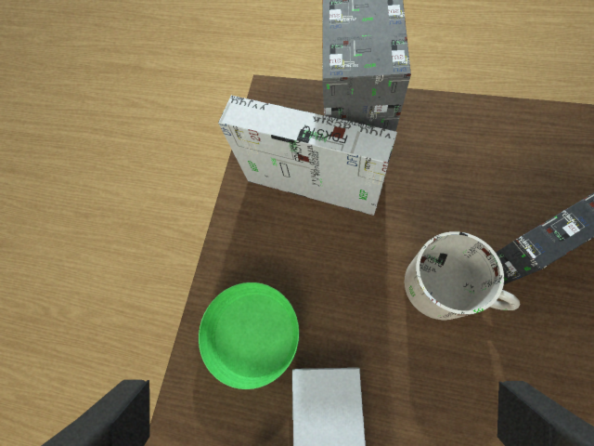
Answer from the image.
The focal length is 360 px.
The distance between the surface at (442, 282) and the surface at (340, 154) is 217 millimetres.
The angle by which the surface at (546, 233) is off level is 0 degrees.
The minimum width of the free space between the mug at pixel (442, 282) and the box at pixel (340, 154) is 79 millimetres.
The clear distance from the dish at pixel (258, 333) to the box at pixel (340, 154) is 141 millimetres.
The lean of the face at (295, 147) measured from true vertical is 0 degrees.
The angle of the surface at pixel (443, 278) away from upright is 90 degrees.
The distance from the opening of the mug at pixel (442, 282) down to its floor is 74 millimetres.
